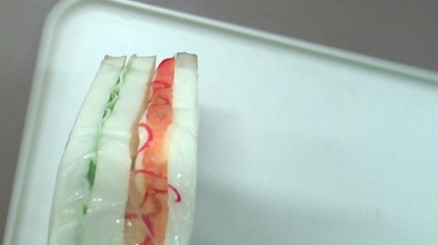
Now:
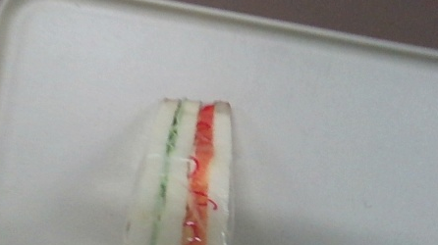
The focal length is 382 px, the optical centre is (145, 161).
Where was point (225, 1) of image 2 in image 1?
[260, 22]
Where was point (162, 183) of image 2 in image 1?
moved
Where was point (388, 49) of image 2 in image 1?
[403, 73]
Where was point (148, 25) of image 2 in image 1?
[189, 41]
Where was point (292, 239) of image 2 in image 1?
[306, 237]
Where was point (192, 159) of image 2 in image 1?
moved
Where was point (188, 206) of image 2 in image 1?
moved
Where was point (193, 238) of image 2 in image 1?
moved
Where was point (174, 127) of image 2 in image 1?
moved
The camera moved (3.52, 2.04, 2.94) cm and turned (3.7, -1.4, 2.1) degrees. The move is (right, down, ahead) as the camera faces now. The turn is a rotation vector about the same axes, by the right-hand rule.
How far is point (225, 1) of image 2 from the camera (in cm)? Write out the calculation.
In image 1: (260, 22)
Lens distortion: small
Without the rotation = (260, 22) rotated by (-3.7, 1.4, -2.1) degrees = (263, 44)
Shift in y = 44 − 1 = 43 px
Pixels from centre = 44 − 161 = -117 px
Depth = (focal length × move down − pixels from centre × move ahead) ÷ shift = (382 × 2.04 − (-117) × 2.94) ÷ 43 = (779.28 − (-343.98)) ÷ 43 = 1123.26 ÷ 43 = 26.1 cm
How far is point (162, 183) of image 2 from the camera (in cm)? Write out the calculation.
In image 1: it moved, so can't triangulate
Depth ≈ 19.8 cm
